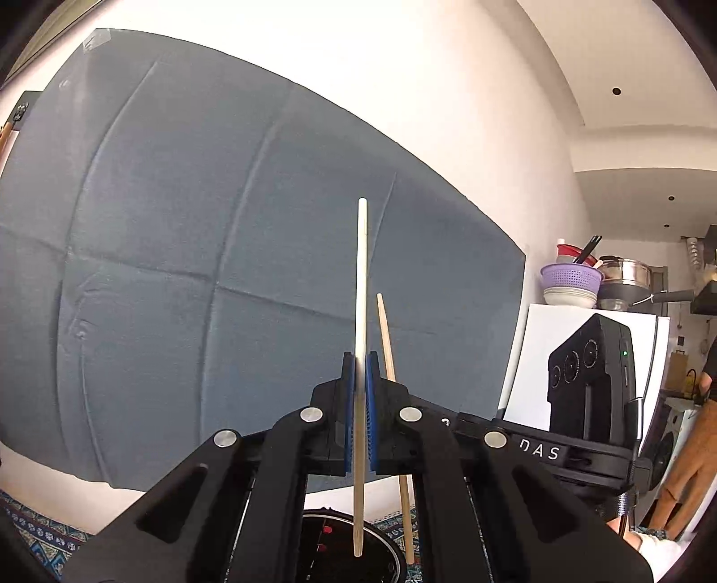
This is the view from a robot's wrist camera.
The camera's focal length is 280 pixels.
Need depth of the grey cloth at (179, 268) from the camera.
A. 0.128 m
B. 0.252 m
B. 0.252 m

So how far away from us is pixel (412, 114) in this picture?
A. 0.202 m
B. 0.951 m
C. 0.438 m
C. 0.438 m

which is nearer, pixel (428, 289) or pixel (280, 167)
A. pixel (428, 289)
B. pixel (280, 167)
B. pixel (280, 167)

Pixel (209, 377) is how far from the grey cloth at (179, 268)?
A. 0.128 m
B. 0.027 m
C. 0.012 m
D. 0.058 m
A. 0.128 m

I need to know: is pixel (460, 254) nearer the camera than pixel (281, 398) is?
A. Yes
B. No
B. No

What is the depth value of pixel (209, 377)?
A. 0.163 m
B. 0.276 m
B. 0.276 m

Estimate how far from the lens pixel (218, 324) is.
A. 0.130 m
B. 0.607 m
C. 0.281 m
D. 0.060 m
C. 0.281 m

